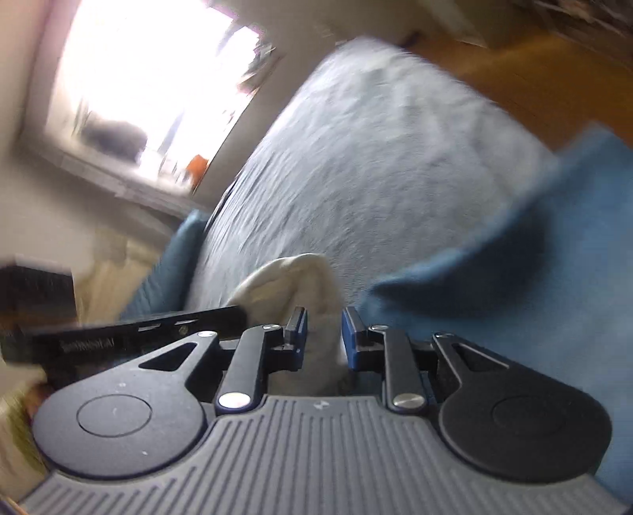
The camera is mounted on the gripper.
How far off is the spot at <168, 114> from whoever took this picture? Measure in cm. 211.1cm.
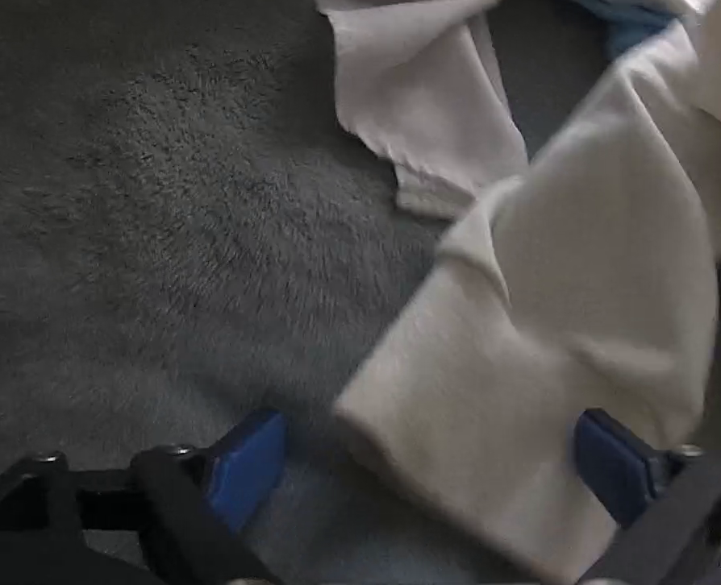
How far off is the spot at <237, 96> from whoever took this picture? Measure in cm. 22.2cm.
